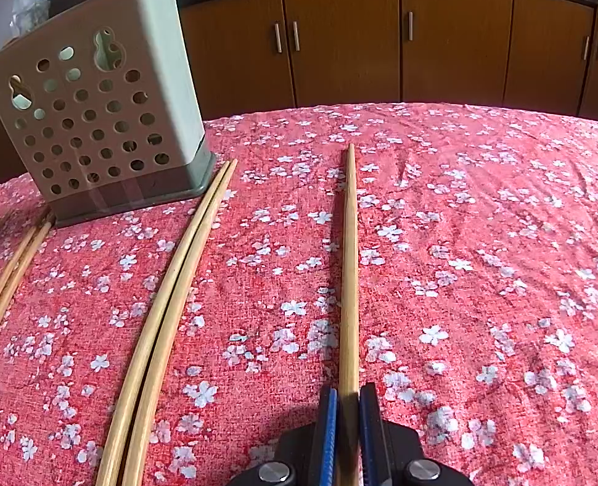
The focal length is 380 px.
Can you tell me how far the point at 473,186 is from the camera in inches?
8.40

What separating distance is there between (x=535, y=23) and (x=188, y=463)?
155.9 centimetres

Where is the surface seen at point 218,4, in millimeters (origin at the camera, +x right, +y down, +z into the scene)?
(-287, -798, 1068)

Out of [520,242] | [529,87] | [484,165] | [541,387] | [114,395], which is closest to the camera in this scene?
[541,387]

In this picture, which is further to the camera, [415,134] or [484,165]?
[415,134]

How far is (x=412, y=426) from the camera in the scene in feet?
0.371

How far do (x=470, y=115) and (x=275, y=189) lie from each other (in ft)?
0.634

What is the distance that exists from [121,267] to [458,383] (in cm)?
18.1

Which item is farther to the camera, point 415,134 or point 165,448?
point 415,134

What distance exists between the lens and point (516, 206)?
195mm

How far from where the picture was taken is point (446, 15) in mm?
1070

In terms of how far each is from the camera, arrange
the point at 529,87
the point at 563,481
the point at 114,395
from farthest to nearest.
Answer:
the point at 529,87 → the point at 114,395 → the point at 563,481

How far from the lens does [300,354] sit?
0.462ft

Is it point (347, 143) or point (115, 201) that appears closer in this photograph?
point (115, 201)

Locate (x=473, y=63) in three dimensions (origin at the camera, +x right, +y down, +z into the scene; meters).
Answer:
(0.601, -0.682, 1.176)

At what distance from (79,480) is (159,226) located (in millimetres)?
150

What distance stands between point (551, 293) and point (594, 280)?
3.4 centimetres

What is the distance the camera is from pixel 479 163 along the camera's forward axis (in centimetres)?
23.3

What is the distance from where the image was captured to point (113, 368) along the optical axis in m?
0.148

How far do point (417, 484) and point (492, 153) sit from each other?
9.58 inches

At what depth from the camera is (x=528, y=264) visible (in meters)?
0.160

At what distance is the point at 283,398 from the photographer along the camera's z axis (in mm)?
128

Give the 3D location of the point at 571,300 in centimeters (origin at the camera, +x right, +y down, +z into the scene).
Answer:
(12.2, 2.2, 13.8)
